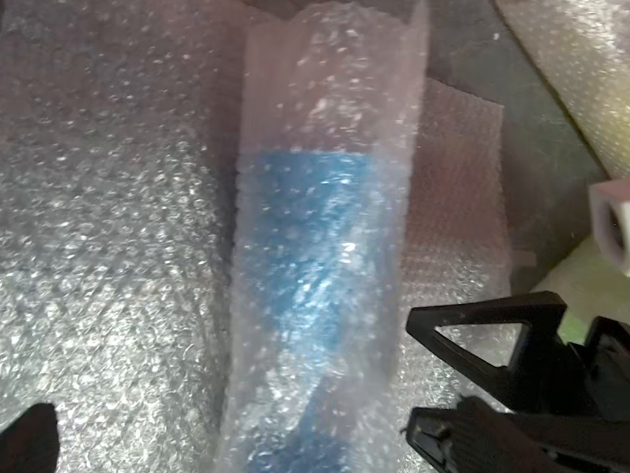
Farther one, point <46, 466> or point <54, 92>?
Answer:
Point <54, 92>
Point <54, 92> is how far from point <504, 460> in centimeters?
Answer:
21.8 cm
Depth to point <504, 460>, please. Give it in centimeters.
Answer:
8.7 cm
Checking: how far is point <23, 175> from my camera right now in centimeters?
Answer:
18.1 cm
What's the camera depth reading for point <181, 101> in centimeters?
Answer:
22.3 cm
Tell me the distance from the camera to point <143, 219>. Give it in centimeters.
Answer:
21.8 cm
Estimate how far from the lens point <85, 455> is. Give it in centimeters.
Answer:
21.4 cm
